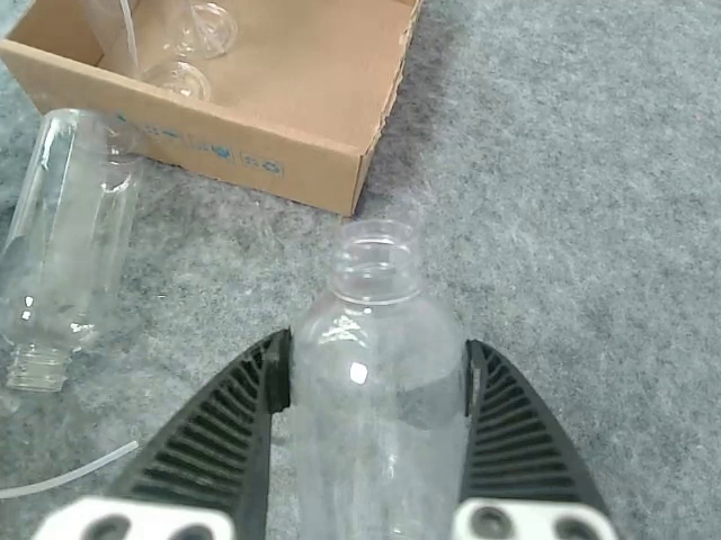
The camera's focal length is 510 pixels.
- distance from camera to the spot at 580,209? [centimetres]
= 26.3
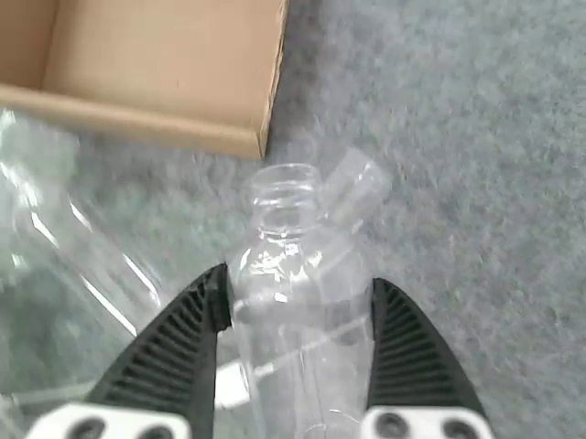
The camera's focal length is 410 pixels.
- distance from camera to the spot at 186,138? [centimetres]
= 24.4
